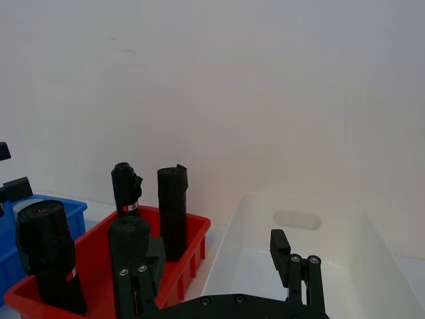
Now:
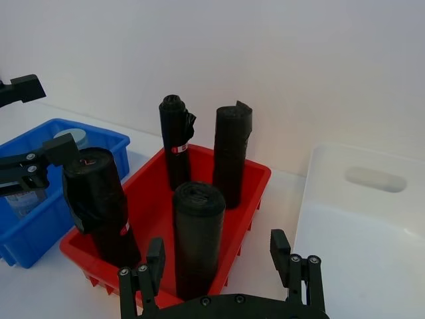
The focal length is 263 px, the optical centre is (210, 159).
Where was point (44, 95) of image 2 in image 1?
[9, 156]
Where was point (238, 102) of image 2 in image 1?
[177, 165]
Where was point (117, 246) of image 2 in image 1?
[62, 294]
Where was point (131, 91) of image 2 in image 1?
[91, 166]
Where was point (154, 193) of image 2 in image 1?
[106, 251]
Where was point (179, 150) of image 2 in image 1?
[129, 209]
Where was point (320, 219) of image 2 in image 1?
[258, 262]
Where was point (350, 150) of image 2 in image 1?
[272, 197]
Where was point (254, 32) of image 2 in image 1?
[188, 113]
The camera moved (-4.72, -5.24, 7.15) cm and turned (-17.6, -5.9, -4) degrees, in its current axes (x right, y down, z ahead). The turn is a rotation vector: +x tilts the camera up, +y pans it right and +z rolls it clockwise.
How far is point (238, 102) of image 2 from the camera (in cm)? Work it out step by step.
Same point in image 1: (177, 165)
Lens distortion: small
Without the rotation = (177, 165) rotated by (17.6, 5.9, 4) degrees = (206, 81)
Disparity in x = 206 - 238 = -32 px
Pixels from centre = 206 - 210 = -4 px
Depth = (focal length * move right - pixels from centre * move ahead) / disparity = (263 * (-4.72) - (-4) * 7.15) / (-32) = (-1241.36 - (-28.6)) / (-32) = -1212.76 / (-32) = 37.9 cm
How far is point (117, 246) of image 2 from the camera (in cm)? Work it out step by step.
Same point in image 1: (62, 294)
Lens distortion: small
Without the rotation = (62, 294) rotated by (17.6, 5.9, 4) degrees = (102, 191)
Disparity in y = 191 - 246 = -55 px
Pixels from centre = 191 - 159 = 32 px
Depth = (focal length * move down - pixels from centre * move ahead) / disparity = (263 * (-5.24) - 32 * 7.15) / (-55) = (-1378.12 - 228.8) / (-55) = -1606.92 / (-55) = 29.2 cm
